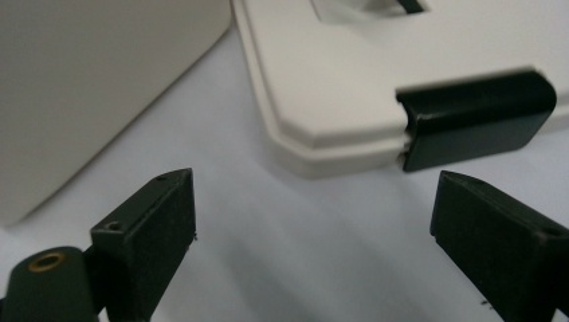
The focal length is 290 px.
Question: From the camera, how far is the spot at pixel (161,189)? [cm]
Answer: Roughly 7.8 centimeters from the viewpoint.

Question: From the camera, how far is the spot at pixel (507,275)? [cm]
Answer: Roughly 6.7 centimeters from the viewpoint.

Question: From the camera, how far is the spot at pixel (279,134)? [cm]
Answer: Roughly 12.4 centimeters from the viewpoint.

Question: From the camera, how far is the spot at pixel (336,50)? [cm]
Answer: Roughly 13.4 centimeters from the viewpoint.

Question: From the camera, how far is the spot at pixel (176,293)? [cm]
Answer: Roughly 11.4 centimeters from the viewpoint.

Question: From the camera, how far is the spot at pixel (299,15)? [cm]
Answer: Roughly 14.4 centimeters from the viewpoint.

